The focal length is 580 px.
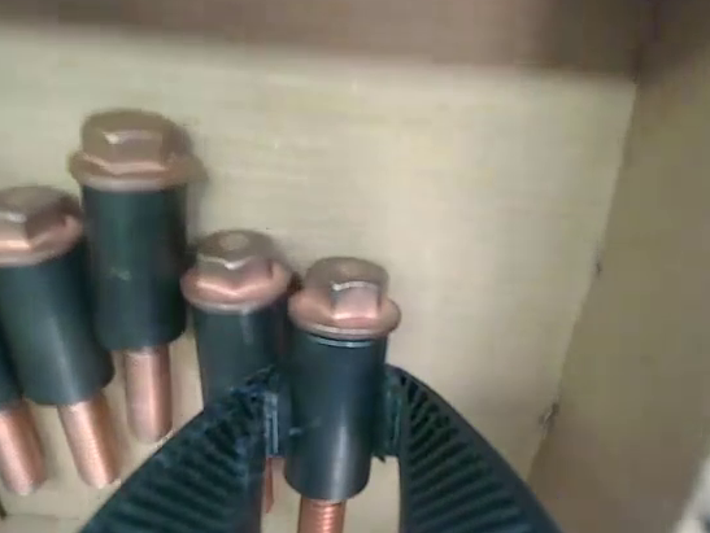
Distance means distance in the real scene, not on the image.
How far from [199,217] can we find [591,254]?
0.264 feet

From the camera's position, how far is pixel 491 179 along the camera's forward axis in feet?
0.373

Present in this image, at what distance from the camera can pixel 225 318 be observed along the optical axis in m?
0.111

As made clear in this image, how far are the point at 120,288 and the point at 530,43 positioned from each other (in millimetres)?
87

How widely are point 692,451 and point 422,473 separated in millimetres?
40

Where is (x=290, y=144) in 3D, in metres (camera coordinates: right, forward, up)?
(-0.013, 0.113, 0.024)

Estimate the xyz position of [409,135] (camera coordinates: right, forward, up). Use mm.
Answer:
(10, 111, 25)

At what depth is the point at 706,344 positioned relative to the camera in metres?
0.083

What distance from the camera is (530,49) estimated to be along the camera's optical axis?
103 mm

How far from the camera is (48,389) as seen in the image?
0.401 feet

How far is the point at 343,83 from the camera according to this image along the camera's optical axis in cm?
10.8

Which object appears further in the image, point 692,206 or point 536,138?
point 536,138

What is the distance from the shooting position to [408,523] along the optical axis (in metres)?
0.084

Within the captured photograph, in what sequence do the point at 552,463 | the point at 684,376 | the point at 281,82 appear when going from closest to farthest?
1. the point at 684,376
2. the point at 281,82
3. the point at 552,463

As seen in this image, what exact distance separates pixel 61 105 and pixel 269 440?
0.075 m

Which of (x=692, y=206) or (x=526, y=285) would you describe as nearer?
(x=692, y=206)

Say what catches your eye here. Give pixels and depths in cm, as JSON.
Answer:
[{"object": "copper bolt", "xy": [342, 296], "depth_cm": 10.3}, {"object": "black sleeve", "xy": [334, 394], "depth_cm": 10.8}, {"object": "box", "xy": [693, 285], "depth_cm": 8.7}]

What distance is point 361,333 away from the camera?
0.103 metres
